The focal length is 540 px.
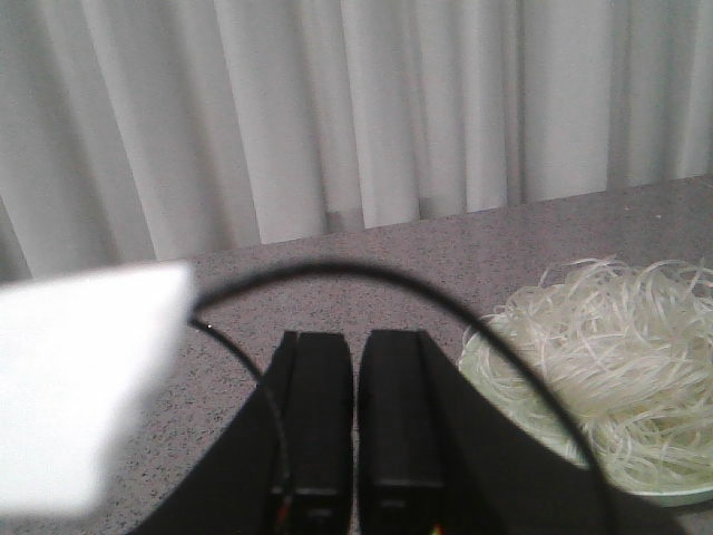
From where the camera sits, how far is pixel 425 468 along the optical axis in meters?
0.080

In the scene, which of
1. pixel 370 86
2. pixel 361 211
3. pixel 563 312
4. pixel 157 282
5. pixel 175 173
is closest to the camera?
pixel 157 282

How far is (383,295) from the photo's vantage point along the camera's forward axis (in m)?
0.523

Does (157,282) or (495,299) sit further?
(495,299)

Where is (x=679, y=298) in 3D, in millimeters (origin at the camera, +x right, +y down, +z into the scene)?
(176, 30, 302)

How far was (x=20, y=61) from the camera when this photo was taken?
0.613 m

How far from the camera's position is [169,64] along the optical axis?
623mm

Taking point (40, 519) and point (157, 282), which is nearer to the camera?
point (157, 282)

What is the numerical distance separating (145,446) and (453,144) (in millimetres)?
472

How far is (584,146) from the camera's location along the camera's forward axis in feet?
2.185

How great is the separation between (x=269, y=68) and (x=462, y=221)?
287 mm

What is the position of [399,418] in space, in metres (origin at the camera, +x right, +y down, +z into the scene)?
(0.007, 0.029, 0.090)

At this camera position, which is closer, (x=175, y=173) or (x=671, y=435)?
(x=671, y=435)

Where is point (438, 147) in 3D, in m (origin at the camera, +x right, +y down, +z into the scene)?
(0.101, -0.119, 0.682)

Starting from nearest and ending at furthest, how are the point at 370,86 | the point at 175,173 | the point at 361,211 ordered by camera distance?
the point at 370,86 < the point at 175,173 < the point at 361,211

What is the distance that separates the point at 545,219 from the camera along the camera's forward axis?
633mm

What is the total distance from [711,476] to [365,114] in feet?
1.536

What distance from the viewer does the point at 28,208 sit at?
653 mm

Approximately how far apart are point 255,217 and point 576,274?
44.2 cm

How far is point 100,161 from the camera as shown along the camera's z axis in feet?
2.257

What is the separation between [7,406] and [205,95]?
60.0 centimetres

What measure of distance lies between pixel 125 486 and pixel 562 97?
0.589 m

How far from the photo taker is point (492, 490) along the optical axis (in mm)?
64
